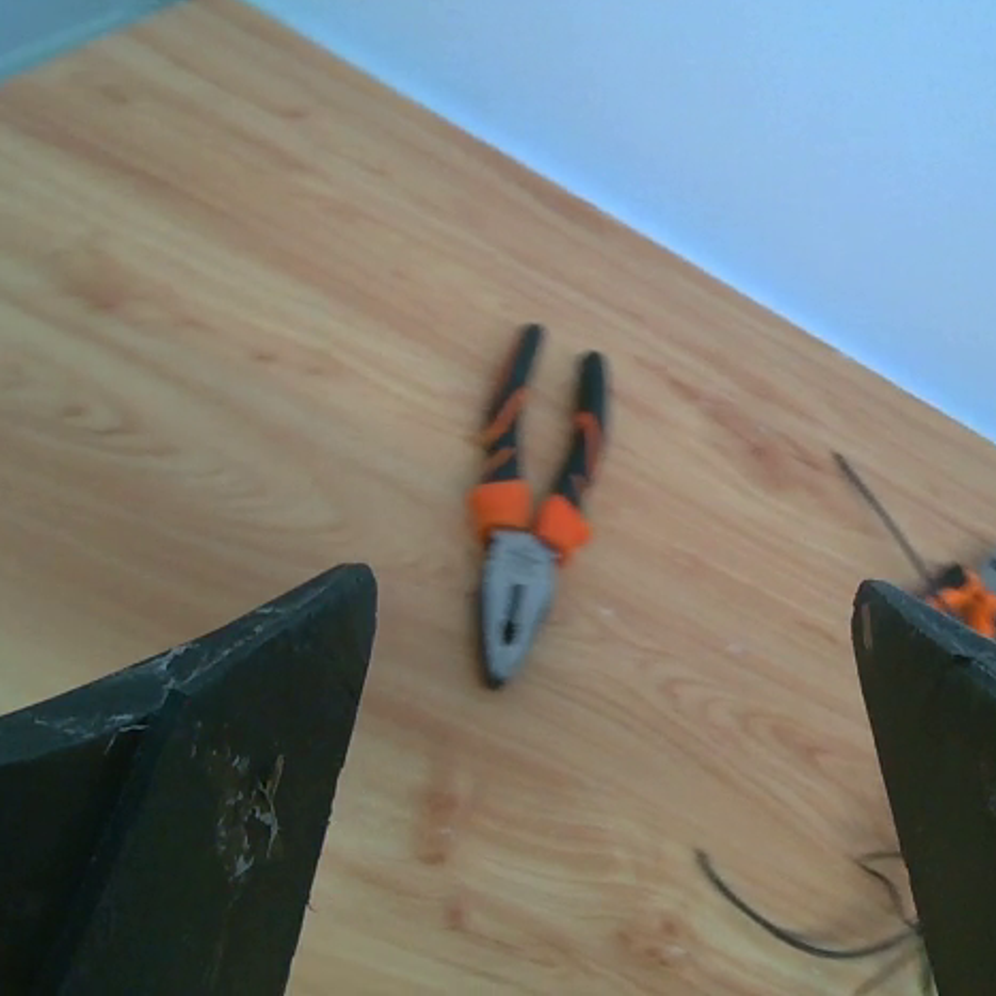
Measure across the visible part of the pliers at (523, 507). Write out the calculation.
Physical size ≈ 5.0 cm
Edges: (469, 498), (585, 518)
Apparent size = √((585 − 469)² + (518 − 498)²) = 118 px
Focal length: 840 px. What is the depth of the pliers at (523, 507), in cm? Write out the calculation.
Distance from the camera = focal length × physical size ÷ apparent size = 840 × 5.0 ÷ 118 = 35.6 cm
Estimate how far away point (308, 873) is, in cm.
12.2
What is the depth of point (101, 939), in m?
0.074
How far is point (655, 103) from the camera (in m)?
0.537
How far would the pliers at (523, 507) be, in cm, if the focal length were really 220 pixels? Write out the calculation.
Distance from the camera = focal length × physical size ÷ apparent size = 220 × 5.0 ÷ 118 = 9.3 cm
